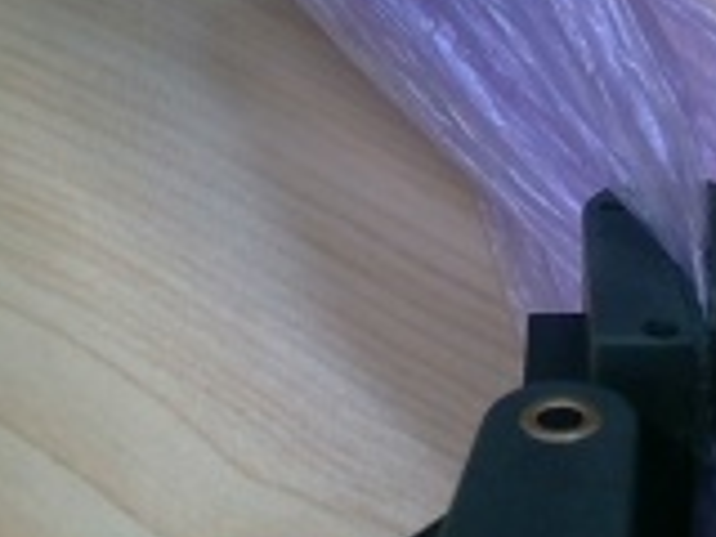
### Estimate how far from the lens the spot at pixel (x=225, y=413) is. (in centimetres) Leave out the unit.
16.0

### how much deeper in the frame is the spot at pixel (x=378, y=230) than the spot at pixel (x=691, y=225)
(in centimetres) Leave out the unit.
8.1

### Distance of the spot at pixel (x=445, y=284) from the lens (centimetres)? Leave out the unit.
16.6

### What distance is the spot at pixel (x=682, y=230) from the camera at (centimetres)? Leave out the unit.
9.3

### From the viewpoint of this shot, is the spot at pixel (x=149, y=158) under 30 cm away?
Yes

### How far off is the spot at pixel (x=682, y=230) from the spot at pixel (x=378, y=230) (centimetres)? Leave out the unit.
8.6

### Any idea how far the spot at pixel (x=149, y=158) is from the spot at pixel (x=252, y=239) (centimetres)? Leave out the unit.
2.9

